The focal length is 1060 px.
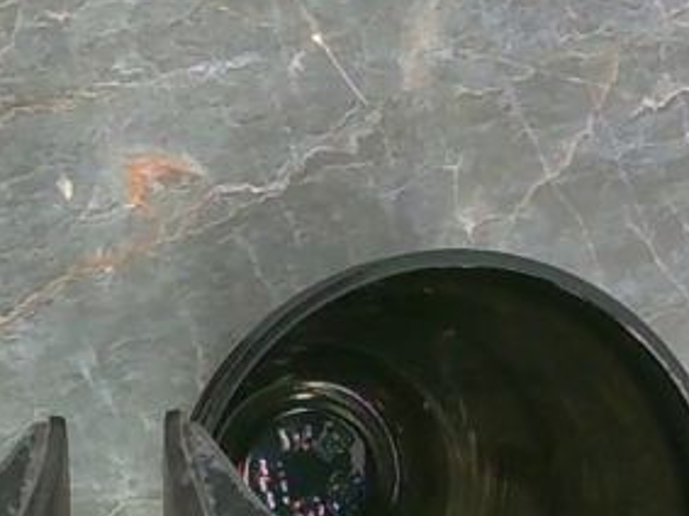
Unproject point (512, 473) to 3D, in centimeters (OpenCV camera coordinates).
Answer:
(3.0, 4.0, 20.3)

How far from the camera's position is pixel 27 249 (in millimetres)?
245

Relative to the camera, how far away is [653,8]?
0.978 feet

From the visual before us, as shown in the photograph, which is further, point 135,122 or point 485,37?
point 485,37

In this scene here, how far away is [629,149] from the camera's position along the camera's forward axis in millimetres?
292

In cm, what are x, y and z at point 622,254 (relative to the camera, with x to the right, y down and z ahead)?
(6.8, 0.0, 28.9)

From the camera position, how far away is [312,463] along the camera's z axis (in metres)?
0.234

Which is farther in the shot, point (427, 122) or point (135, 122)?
point (427, 122)

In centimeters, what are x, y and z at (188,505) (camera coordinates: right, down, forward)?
(-1.6, 2.6, 10.8)

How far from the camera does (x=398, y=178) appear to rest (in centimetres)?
27.4

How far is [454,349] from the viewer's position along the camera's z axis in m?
0.203

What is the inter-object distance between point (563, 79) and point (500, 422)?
0.385 feet

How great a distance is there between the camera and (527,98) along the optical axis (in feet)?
0.937

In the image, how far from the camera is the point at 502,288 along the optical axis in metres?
0.181

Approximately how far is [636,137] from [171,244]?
0.407 feet

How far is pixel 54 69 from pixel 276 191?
0.062 metres

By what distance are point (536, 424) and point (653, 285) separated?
0.350 feet

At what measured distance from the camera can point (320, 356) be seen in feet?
0.719

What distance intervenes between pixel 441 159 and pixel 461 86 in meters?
0.020

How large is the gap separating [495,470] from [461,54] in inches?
4.67
